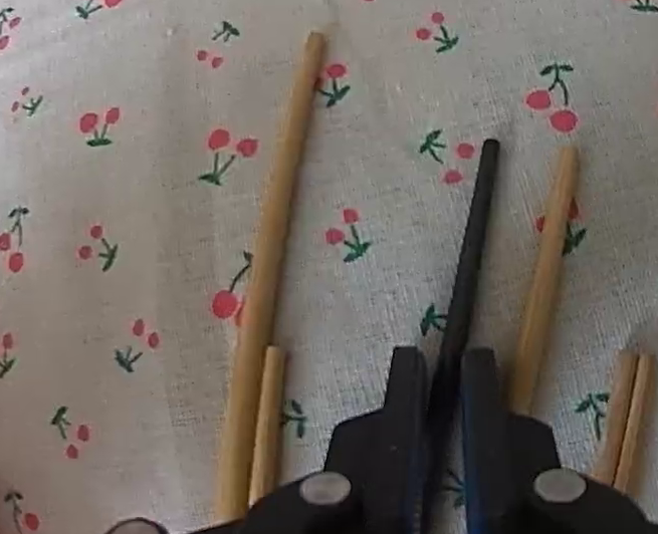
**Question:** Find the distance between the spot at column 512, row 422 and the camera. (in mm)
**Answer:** It's 93 mm away.

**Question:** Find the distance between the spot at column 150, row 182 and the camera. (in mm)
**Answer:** It's 153 mm away.

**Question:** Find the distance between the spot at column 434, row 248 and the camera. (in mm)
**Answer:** It's 132 mm away.

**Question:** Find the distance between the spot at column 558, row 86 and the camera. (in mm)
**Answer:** It's 133 mm away.

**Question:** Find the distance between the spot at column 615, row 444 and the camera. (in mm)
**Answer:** It's 113 mm away.

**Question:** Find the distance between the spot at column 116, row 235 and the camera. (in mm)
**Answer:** It's 152 mm away.

